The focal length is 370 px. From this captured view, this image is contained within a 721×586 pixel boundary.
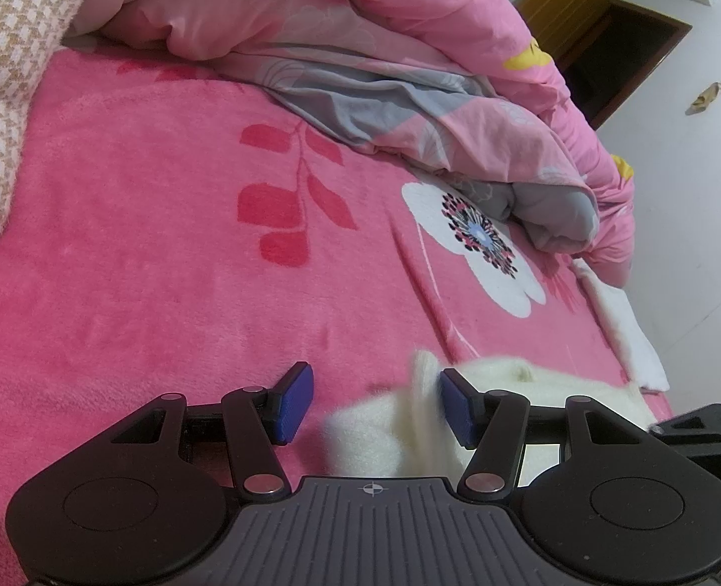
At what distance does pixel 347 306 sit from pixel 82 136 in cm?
19.0

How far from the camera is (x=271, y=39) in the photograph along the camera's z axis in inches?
11.30

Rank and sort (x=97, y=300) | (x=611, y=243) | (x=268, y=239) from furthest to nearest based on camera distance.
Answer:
(x=611, y=243), (x=268, y=239), (x=97, y=300)

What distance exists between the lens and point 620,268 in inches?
31.22

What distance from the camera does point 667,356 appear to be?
116.8 centimetres

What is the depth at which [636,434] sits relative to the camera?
65 mm

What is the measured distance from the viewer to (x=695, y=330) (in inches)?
42.50

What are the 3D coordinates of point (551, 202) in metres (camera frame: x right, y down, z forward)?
(0.277, -0.132, 0.485)

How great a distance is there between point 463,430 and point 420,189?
0.355m

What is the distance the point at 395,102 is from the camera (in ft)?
1.213

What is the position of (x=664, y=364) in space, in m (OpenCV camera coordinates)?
(1.271, 0.305, 1.174)

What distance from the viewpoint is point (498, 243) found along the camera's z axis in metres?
0.479

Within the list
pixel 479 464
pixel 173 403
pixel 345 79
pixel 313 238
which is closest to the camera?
pixel 479 464

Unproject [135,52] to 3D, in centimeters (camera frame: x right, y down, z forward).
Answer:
(-19.9, -20.7, 23.3)

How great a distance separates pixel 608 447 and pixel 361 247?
0.227 metres

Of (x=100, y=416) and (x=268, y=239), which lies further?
(x=268, y=239)

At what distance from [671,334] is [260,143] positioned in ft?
5.525

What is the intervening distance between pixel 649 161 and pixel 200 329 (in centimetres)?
211.4

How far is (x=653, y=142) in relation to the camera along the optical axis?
140.3cm

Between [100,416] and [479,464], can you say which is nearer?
[479,464]

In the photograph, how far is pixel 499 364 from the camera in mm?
222

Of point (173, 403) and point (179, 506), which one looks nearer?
point (179, 506)
